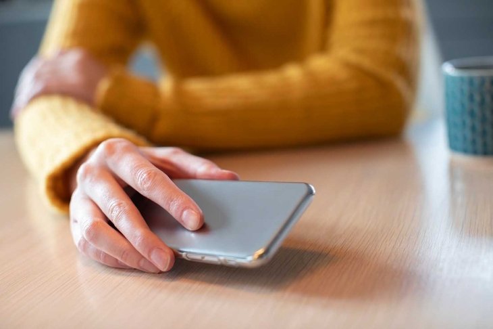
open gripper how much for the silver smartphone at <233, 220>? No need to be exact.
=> ~63 mm
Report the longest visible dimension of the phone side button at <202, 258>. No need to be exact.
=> ~25 mm
